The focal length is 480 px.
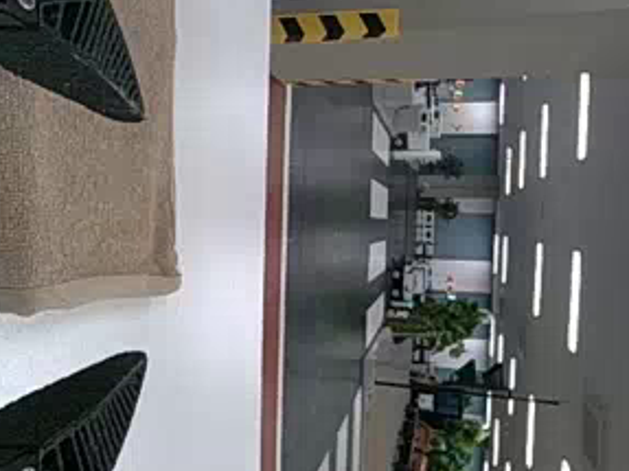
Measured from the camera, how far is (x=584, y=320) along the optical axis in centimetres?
542.8

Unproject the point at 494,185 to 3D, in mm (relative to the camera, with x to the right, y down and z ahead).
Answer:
(4142, -1164, 10817)

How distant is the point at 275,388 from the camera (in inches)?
122.90

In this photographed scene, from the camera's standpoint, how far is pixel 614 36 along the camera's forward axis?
6.674ft

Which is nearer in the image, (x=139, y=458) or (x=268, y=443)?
(x=139, y=458)

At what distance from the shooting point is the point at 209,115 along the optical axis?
0.474m

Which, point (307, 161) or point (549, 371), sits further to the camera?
point (549, 371)

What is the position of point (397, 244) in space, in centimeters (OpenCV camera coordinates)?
(177.3, 18.6, 1009.3)

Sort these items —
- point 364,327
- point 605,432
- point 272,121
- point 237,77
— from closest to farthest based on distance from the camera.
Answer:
point 237,77 < point 272,121 < point 605,432 < point 364,327

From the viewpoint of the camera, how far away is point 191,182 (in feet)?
1.477

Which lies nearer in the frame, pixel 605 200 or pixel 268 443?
pixel 268 443

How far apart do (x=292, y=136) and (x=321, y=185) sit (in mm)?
794

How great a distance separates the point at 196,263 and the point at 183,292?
0.109 ft

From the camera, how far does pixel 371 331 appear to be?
697.7 centimetres

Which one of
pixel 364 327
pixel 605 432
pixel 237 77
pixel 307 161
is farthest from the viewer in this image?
pixel 364 327

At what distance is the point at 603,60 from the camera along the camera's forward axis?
2.300 meters

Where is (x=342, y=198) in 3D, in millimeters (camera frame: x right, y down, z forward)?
(297, -387, 4940)

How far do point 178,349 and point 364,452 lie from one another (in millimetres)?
6879

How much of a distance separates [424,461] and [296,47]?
32.056ft

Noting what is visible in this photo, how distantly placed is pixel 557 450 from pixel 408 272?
4.168m

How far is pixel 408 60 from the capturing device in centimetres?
243.6

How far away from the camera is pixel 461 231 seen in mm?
11218

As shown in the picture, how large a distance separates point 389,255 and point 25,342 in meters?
8.535
